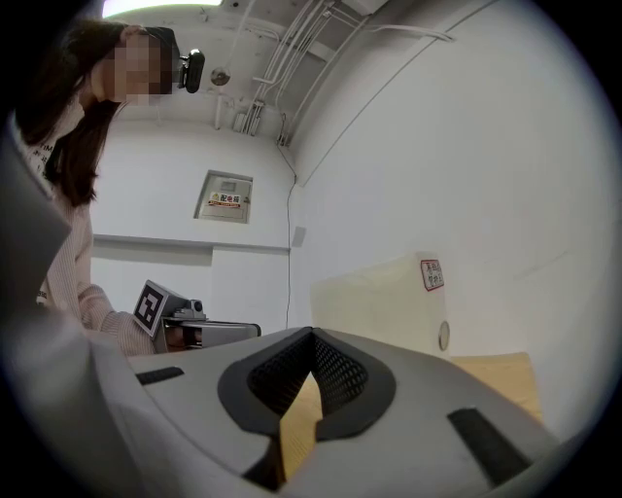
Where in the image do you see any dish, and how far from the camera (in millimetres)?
I can't find the dish in this picture.
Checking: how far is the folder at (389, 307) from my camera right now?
The camera is 138 mm from the folder at (389, 307).
